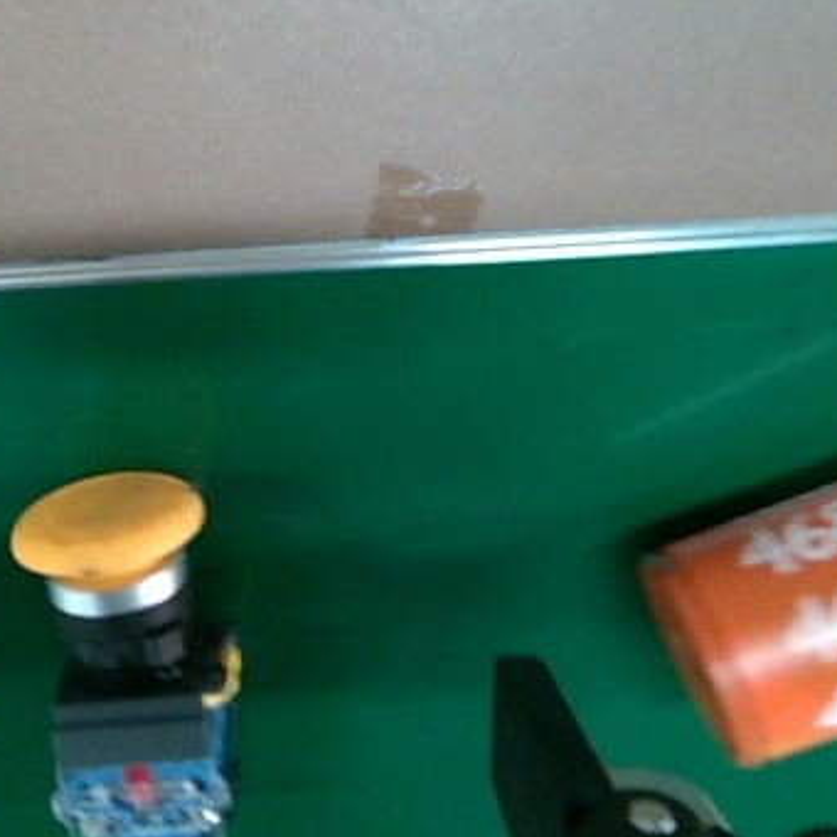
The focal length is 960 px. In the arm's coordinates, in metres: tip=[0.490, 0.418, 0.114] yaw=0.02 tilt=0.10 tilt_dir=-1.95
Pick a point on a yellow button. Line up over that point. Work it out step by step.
Yellow button: at (121, 651)
Where the gripper would land: (243, 559)
Error right in the picture ~ -0.023 m
Error up in the picture ~ -0.011 m
Picture right, in the arm's axes = (cos(yaw), sin(yaw)) = (cos(0.02), sin(0.02)) = (1.000, 0.020)
Picture up, in the arm's axes = (-sin(yaw), cos(yaw)) = (-0.020, 1.000)
Move = error right * picture right + error up * picture up = -0.023 * (1.000, 0.020) + (-0.011) * (-0.020, 1.000) = (-0.023, -0.011) m
Target = tip + move = (0.490, 0.418) + (-0.023, -0.011) = (0.467, 0.407) m
Length of the move = sqrt((-0.023)**2 + (-0.011)**2) = 0.025 m
Lined up before moving (within 0.02 m)? 0.025 >= 0.02, so no
